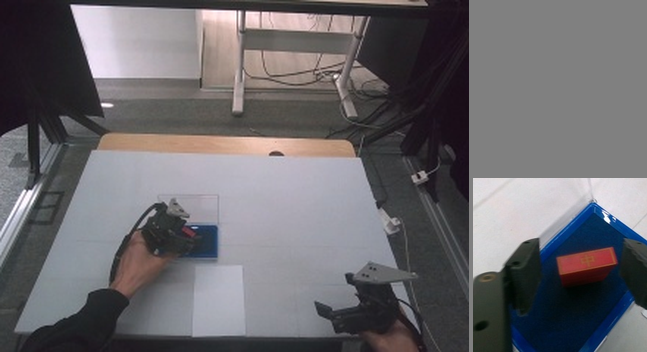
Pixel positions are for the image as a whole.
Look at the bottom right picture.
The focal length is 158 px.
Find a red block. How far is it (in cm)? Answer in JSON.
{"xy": [587, 265], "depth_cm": 8.9}
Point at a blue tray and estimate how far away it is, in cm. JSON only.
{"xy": [576, 323], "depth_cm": 11.6}
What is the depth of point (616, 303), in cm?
12.1
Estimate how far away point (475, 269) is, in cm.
14.5
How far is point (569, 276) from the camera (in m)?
0.096
